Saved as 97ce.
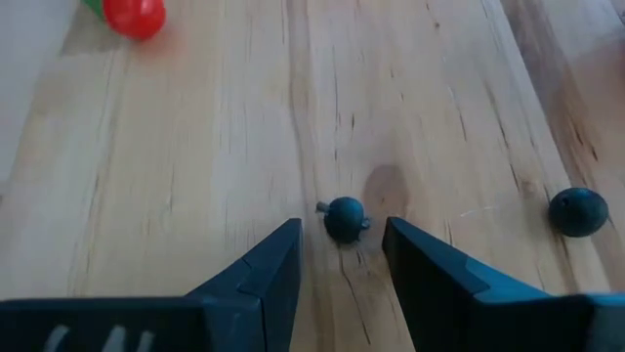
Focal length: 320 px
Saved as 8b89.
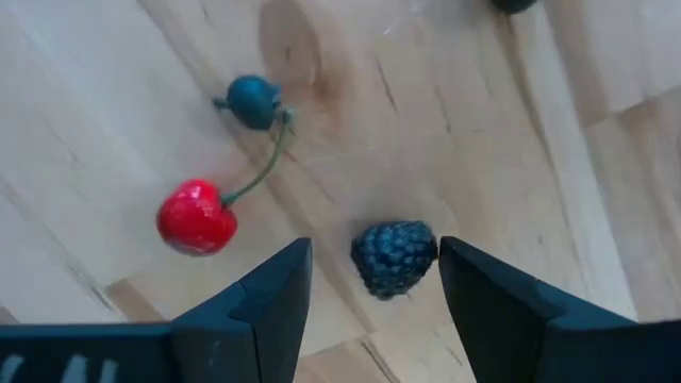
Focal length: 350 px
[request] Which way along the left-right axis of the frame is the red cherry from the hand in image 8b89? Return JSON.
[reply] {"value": "left"}
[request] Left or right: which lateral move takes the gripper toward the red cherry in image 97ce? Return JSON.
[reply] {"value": "left"}
